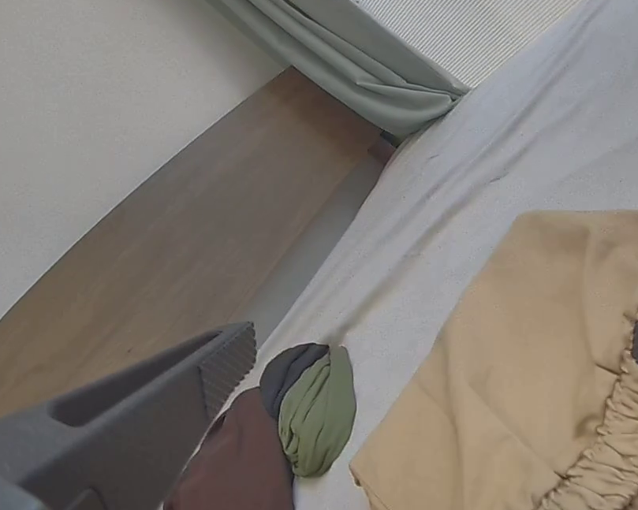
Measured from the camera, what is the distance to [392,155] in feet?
4.11

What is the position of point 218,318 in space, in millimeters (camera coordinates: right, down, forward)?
(-237, 154, 1024)

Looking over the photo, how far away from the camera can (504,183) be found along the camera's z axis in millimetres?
452

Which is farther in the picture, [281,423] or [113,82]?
[113,82]

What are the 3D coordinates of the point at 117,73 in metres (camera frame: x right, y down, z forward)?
(-0.629, -0.489, 1.135)

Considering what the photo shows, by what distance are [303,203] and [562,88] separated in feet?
2.69

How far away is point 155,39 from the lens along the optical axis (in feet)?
3.95

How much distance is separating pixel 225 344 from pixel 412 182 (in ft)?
2.64

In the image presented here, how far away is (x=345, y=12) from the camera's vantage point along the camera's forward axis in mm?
1048

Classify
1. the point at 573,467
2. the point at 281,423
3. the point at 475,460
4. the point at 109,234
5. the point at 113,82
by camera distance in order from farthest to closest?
the point at 113,82 > the point at 109,234 > the point at 281,423 > the point at 475,460 > the point at 573,467

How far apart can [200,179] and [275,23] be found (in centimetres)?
53.7

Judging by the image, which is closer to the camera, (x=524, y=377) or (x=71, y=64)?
(x=524, y=377)

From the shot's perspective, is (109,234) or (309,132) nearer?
(109,234)

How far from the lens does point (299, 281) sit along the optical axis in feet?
3.70

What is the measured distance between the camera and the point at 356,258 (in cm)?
81.6

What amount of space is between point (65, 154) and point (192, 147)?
34.5 centimetres

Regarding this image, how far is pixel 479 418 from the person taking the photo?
7.55 inches

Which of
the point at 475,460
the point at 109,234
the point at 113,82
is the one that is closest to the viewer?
the point at 475,460

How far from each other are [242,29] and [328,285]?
0.95 meters

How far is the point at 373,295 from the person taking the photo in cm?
59.7

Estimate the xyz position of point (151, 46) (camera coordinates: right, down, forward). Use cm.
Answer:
(-56.9, -61.3, 119.3)

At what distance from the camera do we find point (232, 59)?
1.28 metres

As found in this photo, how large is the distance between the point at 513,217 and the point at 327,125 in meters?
0.99
